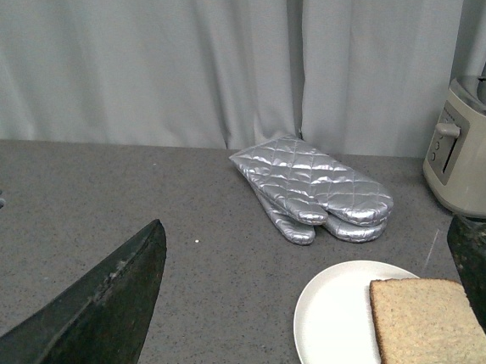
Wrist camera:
Is the gripper currently to the right of the white plate @ (x=336, y=316), so that it must move left?
nope

The distance from the gripper fingertips to the bread @ (x=427, y=322) is what in cm? No need to be exact. Number only.
35

What is the projected distance from the fingertips to the white plate @ (x=336, y=316) along the approach direction in cm? No need to be exact. Number only.
17

To have my jaws aim straight at the white plate @ (x=336, y=316), which way in my camera view: up or down?
down

